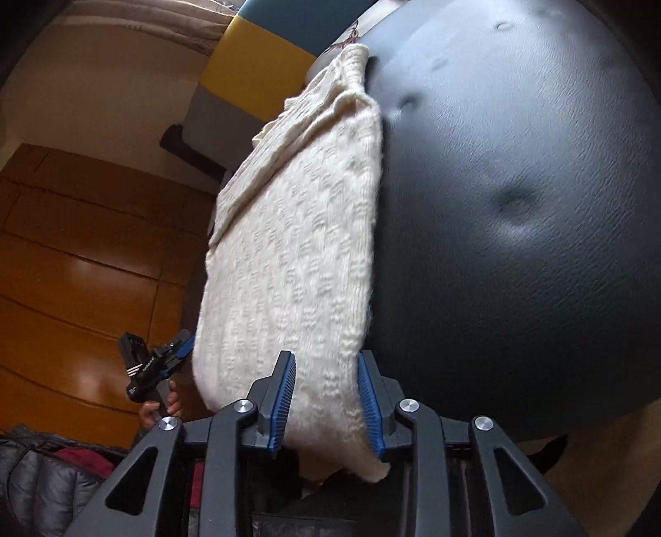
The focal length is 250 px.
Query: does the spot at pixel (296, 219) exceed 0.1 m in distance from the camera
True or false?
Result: true
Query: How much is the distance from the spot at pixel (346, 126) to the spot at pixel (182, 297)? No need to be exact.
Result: Looks like 1.46 m.
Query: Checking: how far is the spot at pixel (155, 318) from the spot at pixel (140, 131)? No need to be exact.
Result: Looks like 1.20 m.
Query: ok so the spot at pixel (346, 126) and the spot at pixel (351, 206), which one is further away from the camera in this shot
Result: The spot at pixel (346, 126) is the farther one.
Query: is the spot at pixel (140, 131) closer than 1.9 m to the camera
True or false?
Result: true
